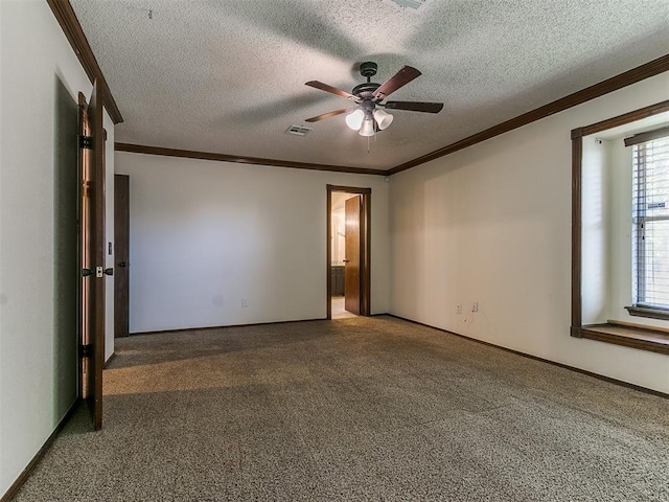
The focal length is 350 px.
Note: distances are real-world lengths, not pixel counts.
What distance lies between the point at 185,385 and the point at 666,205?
425 centimetres

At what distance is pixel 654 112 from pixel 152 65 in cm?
388

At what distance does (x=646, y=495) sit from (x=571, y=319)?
6.44ft

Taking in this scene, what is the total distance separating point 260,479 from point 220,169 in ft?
14.7

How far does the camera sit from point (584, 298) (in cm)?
329

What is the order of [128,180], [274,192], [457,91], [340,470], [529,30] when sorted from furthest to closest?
1. [274,192]
2. [128,180]
3. [457,91]
4. [529,30]
5. [340,470]

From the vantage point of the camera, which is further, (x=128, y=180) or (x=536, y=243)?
(x=128, y=180)

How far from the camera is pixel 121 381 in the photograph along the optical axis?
3004 mm

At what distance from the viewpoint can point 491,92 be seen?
323cm

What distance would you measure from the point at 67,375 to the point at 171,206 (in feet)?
10.2

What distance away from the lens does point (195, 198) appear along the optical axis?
5.13 metres

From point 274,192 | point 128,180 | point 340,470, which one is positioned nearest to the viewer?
point 340,470

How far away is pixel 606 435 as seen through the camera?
2127 millimetres

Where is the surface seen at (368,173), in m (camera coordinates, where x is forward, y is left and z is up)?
(6.20, -0.59, 1.36)

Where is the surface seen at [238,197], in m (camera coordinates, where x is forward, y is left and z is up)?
(5.37, 1.45, 0.81)

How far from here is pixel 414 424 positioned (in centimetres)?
225

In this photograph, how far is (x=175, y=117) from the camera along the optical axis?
3.81m

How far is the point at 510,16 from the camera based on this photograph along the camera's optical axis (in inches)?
85.3

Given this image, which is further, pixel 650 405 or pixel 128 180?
pixel 128 180

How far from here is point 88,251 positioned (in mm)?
2473

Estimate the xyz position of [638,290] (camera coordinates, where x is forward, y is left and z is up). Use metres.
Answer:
(3.19, -2.73, -0.35)

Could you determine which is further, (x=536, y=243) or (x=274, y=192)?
(x=274, y=192)

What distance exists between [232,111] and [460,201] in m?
3.01
